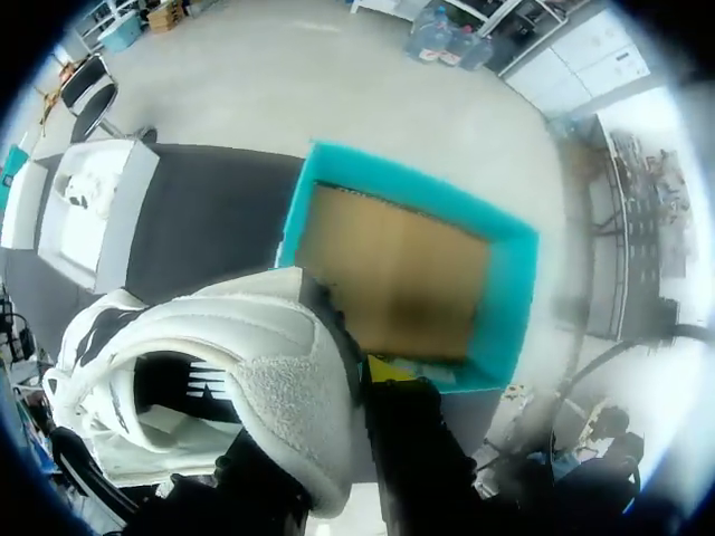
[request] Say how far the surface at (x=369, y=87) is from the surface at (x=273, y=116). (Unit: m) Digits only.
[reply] 0.235
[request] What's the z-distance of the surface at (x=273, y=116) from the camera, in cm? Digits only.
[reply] 38.6
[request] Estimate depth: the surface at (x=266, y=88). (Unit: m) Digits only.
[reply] 0.384
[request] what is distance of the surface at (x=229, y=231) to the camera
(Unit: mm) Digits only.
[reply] 375
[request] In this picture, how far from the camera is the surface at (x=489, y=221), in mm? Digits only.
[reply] 350
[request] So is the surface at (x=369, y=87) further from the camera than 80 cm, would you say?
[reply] no
